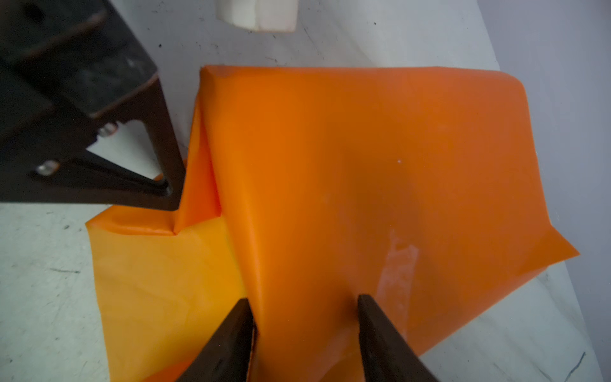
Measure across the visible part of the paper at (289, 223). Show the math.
Real size ≈ 30.3 cm
Opposite edges: (86, 223), (551, 223)
Size in pixels = 551 − 86 = 465 px
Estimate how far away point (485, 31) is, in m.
0.289
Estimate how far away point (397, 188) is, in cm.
10.7
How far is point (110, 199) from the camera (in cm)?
9.5
